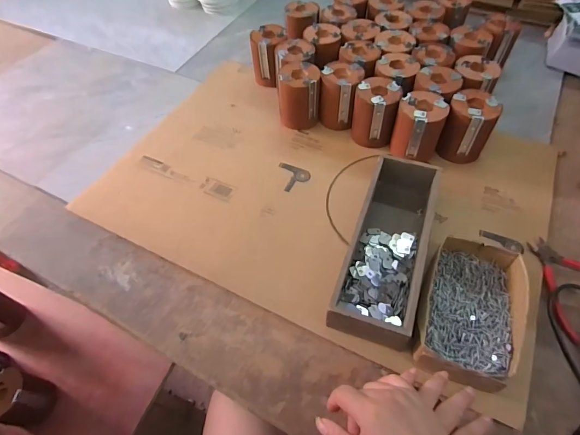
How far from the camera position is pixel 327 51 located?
70.1 centimetres

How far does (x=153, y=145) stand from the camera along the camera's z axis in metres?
0.701

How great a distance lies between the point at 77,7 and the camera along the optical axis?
1050mm

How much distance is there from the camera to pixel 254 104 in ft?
2.502

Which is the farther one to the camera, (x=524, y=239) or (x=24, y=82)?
(x=24, y=82)

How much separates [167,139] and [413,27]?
0.545m

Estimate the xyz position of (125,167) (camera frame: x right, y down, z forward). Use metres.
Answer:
(-0.309, -0.094, 0.672)

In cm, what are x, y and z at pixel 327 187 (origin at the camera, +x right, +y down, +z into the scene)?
(6.5, -5.3, 62.6)

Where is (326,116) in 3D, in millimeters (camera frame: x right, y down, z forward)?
(70, -195, 692)

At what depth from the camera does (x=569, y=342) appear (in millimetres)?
465

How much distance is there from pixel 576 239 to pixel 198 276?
588mm

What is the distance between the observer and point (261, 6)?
1005 millimetres

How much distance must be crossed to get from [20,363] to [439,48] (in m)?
1.011

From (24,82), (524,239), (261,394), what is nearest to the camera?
(261,394)

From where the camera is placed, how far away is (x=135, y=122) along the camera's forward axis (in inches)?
29.46

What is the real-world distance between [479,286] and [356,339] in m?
0.189

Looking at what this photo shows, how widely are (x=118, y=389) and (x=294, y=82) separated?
0.665 m

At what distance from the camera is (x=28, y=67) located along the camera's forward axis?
0.905m

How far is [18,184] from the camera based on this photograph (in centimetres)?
66.9

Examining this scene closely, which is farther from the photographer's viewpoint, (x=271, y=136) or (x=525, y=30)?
(x=525, y=30)

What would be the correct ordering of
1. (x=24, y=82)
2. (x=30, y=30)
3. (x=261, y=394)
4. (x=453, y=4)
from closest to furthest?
(x=261, y=394) → (x=453, y=4) → (x=24, y=82) → (x=30, y=30)

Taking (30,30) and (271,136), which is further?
(30,30)

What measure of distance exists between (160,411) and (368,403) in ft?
1.848
